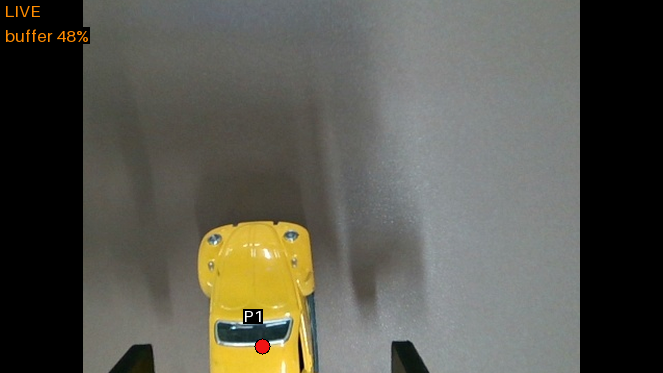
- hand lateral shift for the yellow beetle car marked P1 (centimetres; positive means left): 0.2
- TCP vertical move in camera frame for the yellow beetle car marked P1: up
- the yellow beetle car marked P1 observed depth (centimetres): 13.2
